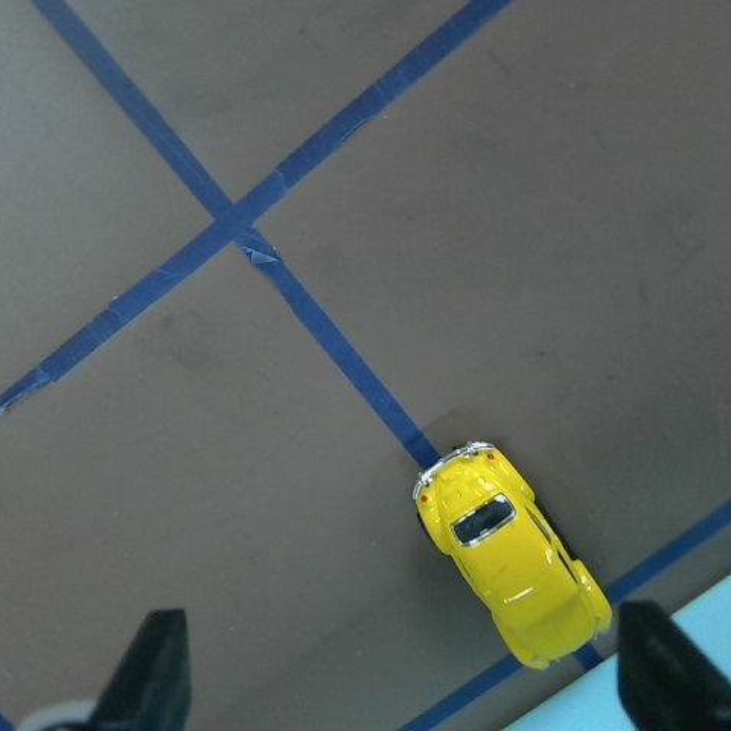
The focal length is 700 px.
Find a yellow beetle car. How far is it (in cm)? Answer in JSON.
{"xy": [480, 513], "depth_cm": 28.3}
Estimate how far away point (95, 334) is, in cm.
29.3
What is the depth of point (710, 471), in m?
0.314
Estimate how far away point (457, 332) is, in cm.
29.7
